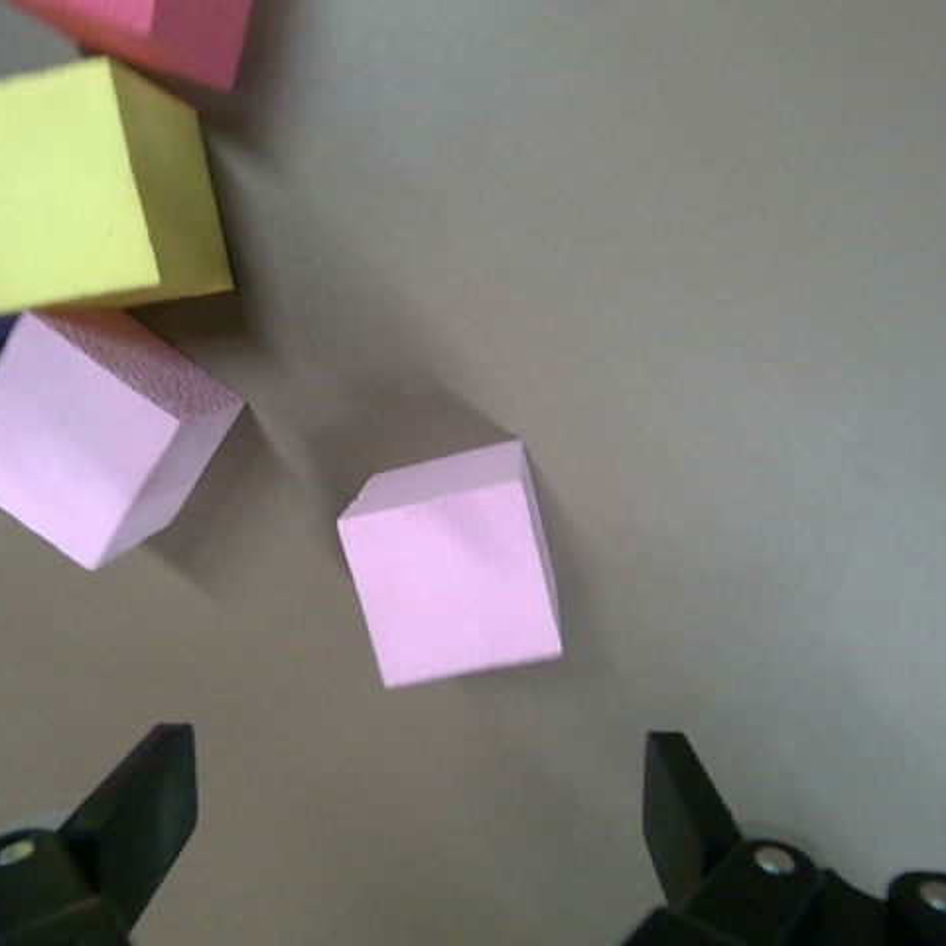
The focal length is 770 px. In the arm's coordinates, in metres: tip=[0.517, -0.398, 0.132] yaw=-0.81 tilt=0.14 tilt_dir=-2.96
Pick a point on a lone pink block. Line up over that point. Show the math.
Lone pink block: pixel (450, 566)
Going straight down, the gripper lands at: (455, 628)
Offset right in the picture ≈ -0.001 m
Offset up in the picture ≈ 0.020 m
Picture right, in the arm's axes = (cos(yaw), sin(yaw)) = (cos(-0.81), sin(-0.81)) = (0.689, -0.724)
Picture up, in the arm's axes = (-sin(yaw), cos(yaw)) = (0.724, 0.689)
Move = offset right × picture right + offset up × picture up = -0.001 × (0.689, -0.724) + 0.020 × (0.724, 0.689) = (0.014, 0.015) m
New position = tip + move = (0.517, -0.398) + (0.014, 0.015) = (0.531, -0.383) m
Distance to move = √(0.014² + 0.015²) = 0.021 m
Lined up to begin with (within 0.02 m)? 0.021 ≥ 0.02, so no
